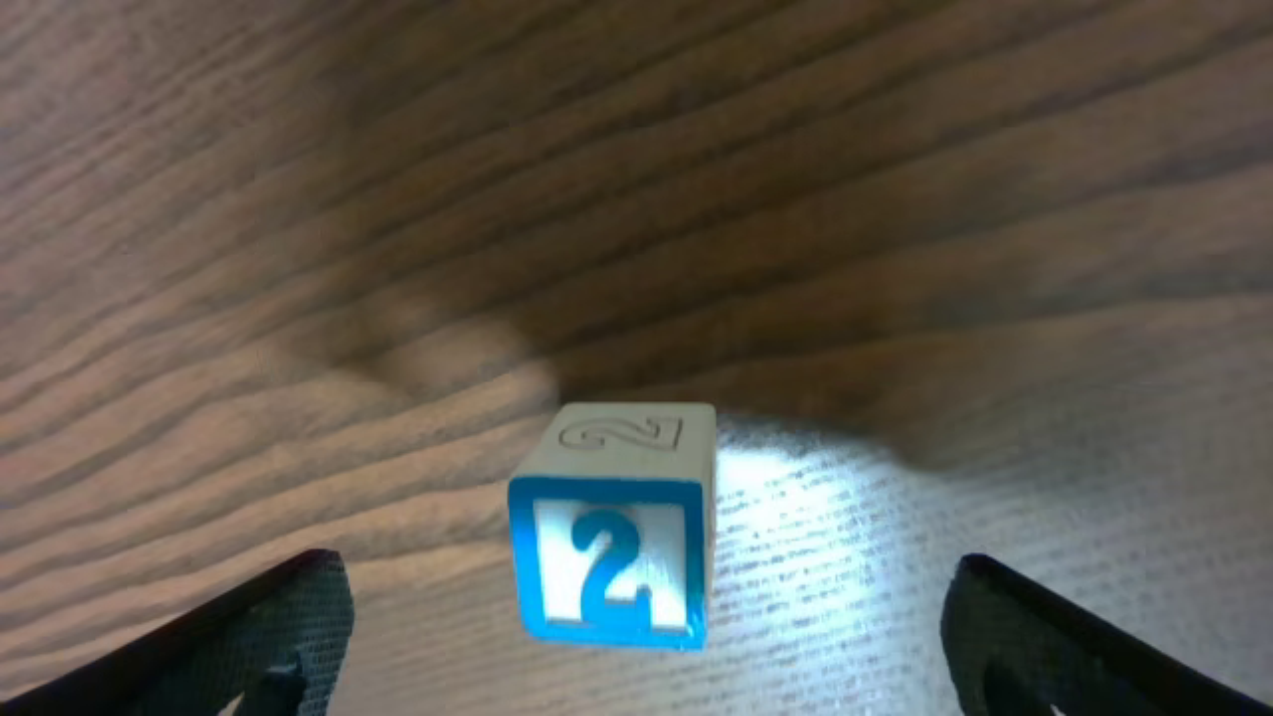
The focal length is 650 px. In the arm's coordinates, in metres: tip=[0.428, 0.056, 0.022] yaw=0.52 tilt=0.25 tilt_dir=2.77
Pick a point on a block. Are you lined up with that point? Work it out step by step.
Block: pixel (611, 496)
Going straight down, the gripper lands at: (636, 585)
Error right in the picture ~ -0.004 m
Error up in the picture ~ 0.014 m
Picture right, in the arm's axes = (cos(yaw), sin(yaw)) = (cos(0.52), sin(0.52)) = (0.868, 0.497)
Picture up, in the arm's axes = (-sin(yaw), cos(yaw)) = (-0.497, 0.868)
Move = error right * picture right + error up * picture up = -0.004 * (0.868, 0.497) + 0.014 * (-0.497, 0.868) = (-0.010, 0.010) m
Goal = tip + move = (0.428, 0.056) + (-0.010, 0.010) = (0.418, 0.066) m
Length of the move = sqrt((-0.010)**2 + 0.010**2) = 0.014 m
Lined up (within 0.02 m)? 0.014 < 0.02, so yes
